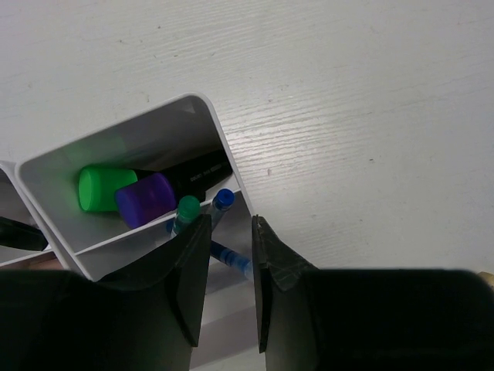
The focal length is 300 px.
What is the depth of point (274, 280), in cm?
7.3
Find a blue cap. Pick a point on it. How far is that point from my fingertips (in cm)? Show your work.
Where the fingertips would meet: pixel (230, 222), depth ≈ 14.9 cm
Blue cap: pixel (224, 200), depth ≈ 14.6 cm
Ahead = object depth - fingertip depth = 14.6 - 14.9 = -0.3 cm
Right of the fingertips ≈ -0.3 cm
Down from the fingertips ≈ -1.1 cm
Straight-line distance = √(ahead² + right² + down²) = √((-0.3)² + (-0.3)² + (-1.1)²) = 1.2 cm
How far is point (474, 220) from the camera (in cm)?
26.0
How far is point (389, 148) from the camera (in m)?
0.264
